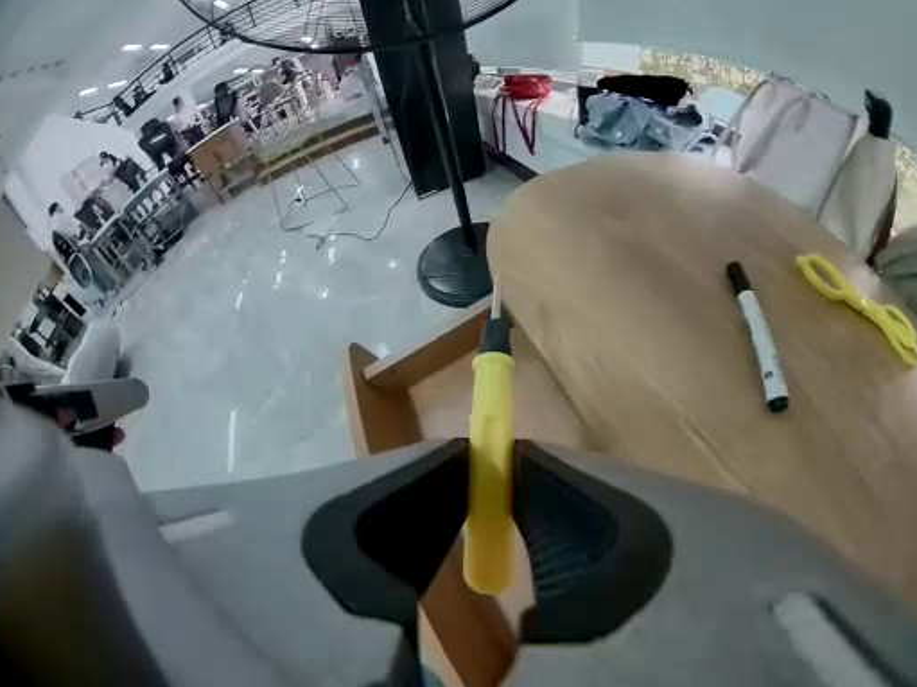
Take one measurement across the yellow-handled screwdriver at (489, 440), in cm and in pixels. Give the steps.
Real size ~ 1.9 cm
Edge pixels: (469, 440), (514, 442)
Size in pixels = sqrt((514 - 469)**2 + (442 - 440)**2) = 45 px
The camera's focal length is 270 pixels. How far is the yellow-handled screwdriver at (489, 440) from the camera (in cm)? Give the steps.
Distance = focal length * real size / size in pixels = 270 * 1.9 / 45 = 11.4 cm
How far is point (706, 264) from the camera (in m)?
0.227
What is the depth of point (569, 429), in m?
0.256
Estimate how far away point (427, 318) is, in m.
0.811
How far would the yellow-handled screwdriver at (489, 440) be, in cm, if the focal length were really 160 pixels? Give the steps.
Distance = focal length * real size / size in pixels = 160 * 1.9 / 45 = 6.8 cm
